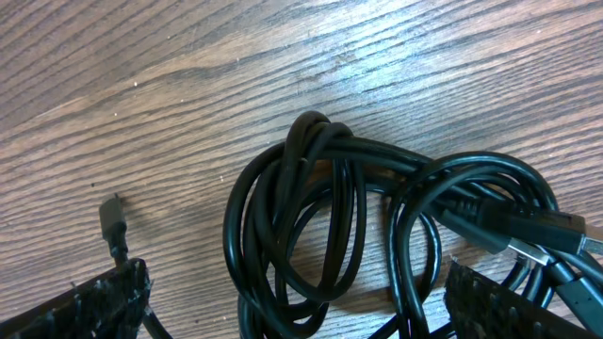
Estimate, in the real 3D scene, the distance from point (x=512, y=209) to point (x=368, y=40). (Unit: metres)
Answer:
The Euclidean distance from point (x=512, y=209) to point (x=368, y=40) measures 0.090 meters.
Estimate, in the real 3D scene, the distance from point (x=582, y=67) to point (x=575, y=26). (Unit: metres)
Answer:
The Euclidean distance from point (x=582, y=67) to point (x=575, y=26) measures 0.017 meters.
Estimate, in the real 3D scene, the distance from point (x=308, y=137) to point (x=562, y=217). (Unit: metres)
Answer:
The Euclidean distance from point (x=308, y=137) to point (x=562, y=217) measures 0.087 meters.
How far from the camera would you say point (x=562, y=217) is (metres)?
Answer:
The depth of point (x=562, y=217) is 0.099 meters.
Between point (x=308, y=137) and point (x=575, y=26), which is nearer the lens?
Answer:
Between point (x=575, y=26) and point (x=308, y=137), the lens is nearest to point (x=308, y=137).
